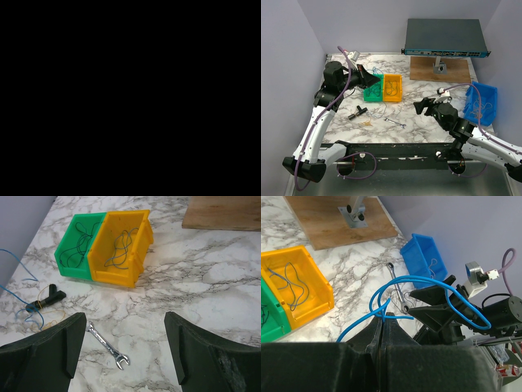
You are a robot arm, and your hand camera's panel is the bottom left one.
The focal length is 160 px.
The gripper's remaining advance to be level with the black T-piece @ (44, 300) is 0.207 m.
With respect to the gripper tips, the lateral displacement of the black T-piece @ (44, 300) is 0.244 m left.
